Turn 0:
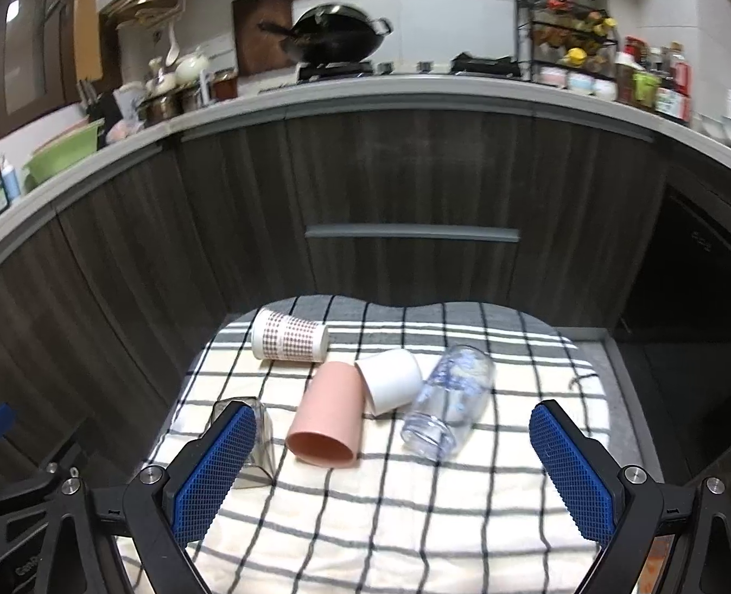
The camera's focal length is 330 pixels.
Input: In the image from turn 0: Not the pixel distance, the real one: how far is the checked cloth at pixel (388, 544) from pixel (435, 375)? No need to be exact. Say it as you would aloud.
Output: nineteen centimetres
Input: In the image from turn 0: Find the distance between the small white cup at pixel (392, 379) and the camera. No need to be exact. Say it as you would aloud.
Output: thirty-six centimetres
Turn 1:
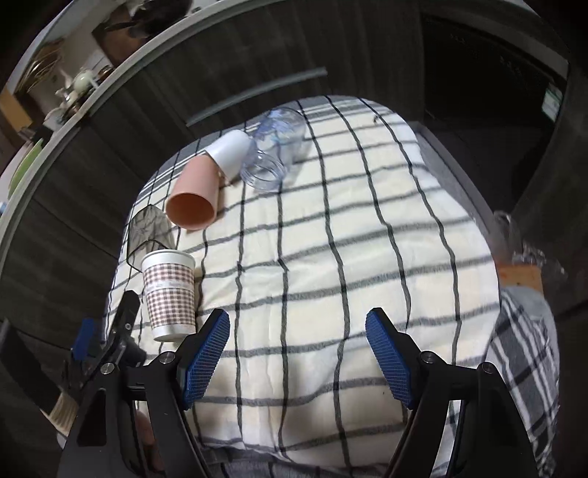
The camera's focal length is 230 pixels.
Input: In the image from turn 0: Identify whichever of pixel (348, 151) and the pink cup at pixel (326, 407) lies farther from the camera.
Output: pixel (348, 151)
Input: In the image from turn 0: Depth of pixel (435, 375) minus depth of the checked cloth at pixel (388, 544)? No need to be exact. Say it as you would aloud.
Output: nine centimetres
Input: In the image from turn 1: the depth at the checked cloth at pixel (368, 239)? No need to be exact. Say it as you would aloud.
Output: twenty-three centimetres
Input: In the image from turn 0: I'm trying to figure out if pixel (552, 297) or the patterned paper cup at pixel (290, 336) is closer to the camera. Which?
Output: the patterned paper cup at pixel (290, 336)
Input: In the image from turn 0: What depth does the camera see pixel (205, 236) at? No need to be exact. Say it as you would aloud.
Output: one hundred one centimetres
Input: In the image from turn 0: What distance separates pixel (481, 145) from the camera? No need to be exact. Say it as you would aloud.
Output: seventy centimetres
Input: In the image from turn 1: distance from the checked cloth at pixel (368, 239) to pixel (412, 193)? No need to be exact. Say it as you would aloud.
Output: nine centimetres
